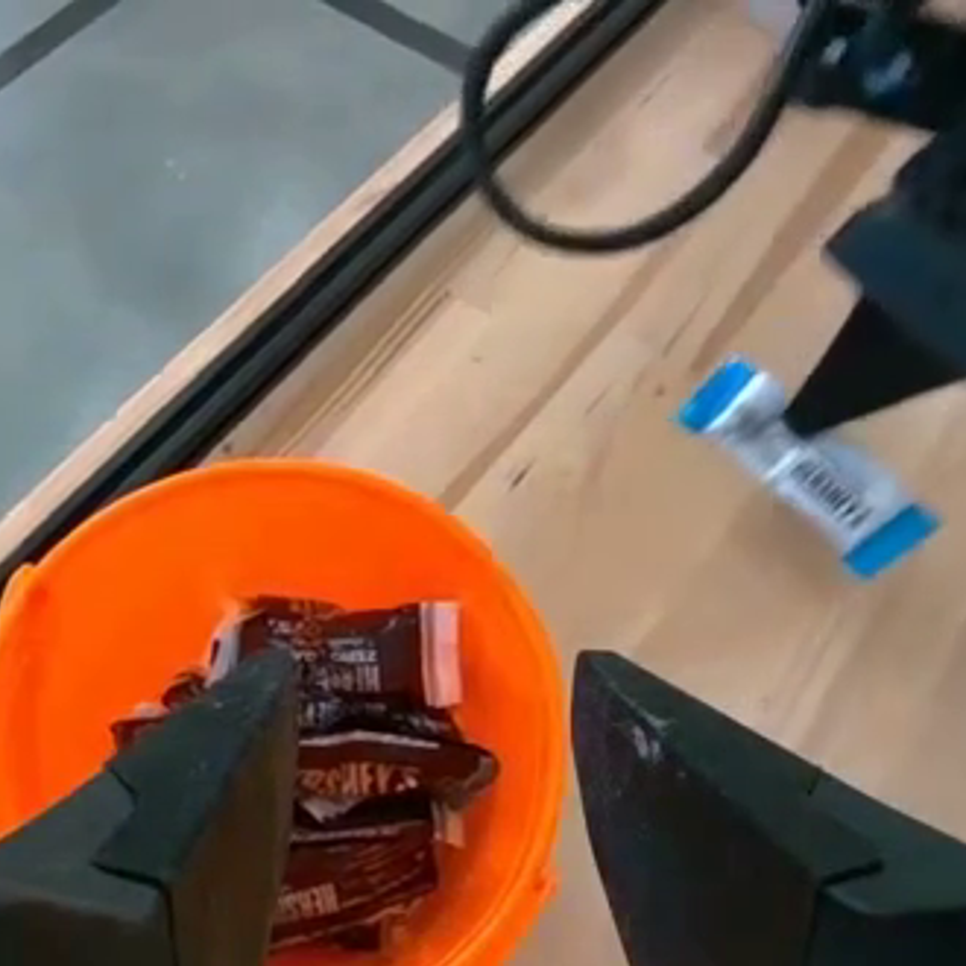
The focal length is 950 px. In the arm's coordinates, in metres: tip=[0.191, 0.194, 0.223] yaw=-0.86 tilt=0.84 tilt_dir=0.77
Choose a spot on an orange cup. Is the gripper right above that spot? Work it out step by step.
Orange cup: pixel (250, 528)
Going straight down, the gripper lands at: (437, 912)
Gap right in the picture ≈ -0.051 m
Gap up in the picture ≈ 0.099 m
Picture right, in the arm's axes = (cos(yaw), sin(yaw)) = (cos(-0.86), sin(-0.86)) = (0.652, -0.758)
Picture up, in the arm's axes = (-sin(yaw), cos(yaw)) = (0.758, 0.652)
Move = gap right × picture right + gap up × picture up = -0.051 × (0.652, -0.758) + 0.099 × (0.758, 0.652) = (0.042, 0.103) m
Goal = tip + move = (0.191, 0.194) + (0.042, 0.103) = (0.233, 0.297) m
Distance to move = √(0.042² + 0.103²) = 0.111 m
Lined up (within 0.02 m)? 0.111 ≥ 0.02, so no
